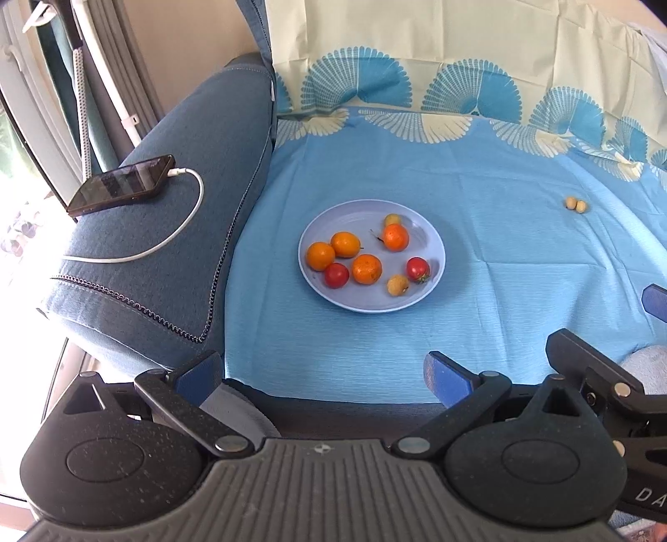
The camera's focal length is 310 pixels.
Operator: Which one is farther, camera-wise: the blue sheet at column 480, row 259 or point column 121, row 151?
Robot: point column 121, row 151
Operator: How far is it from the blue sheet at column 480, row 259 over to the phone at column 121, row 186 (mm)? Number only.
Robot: 492
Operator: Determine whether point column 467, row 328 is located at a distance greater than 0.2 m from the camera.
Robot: yes
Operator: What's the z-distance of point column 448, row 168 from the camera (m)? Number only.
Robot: 0.536
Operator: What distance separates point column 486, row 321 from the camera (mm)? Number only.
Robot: 354
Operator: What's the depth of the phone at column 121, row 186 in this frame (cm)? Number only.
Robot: 30.9
